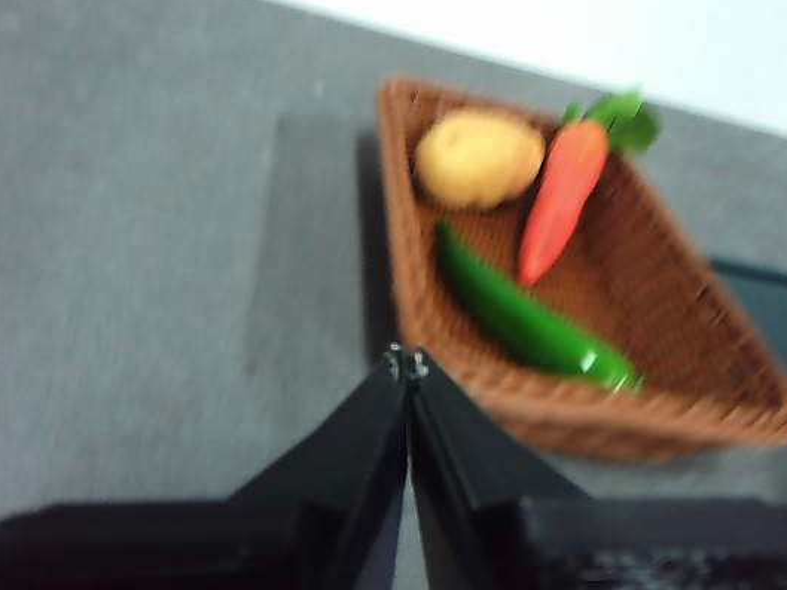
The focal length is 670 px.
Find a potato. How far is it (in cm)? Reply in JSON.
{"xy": [478, 158], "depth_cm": 43.5}
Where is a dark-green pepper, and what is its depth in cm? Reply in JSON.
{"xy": [537, 336], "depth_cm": 33.9}
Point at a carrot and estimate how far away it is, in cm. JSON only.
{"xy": [580, 144], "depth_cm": 47.8}
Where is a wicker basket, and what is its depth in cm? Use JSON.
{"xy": [630, 277], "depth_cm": 43.2}
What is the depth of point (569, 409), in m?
0.256
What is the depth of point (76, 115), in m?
0.440
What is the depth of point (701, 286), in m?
0.385
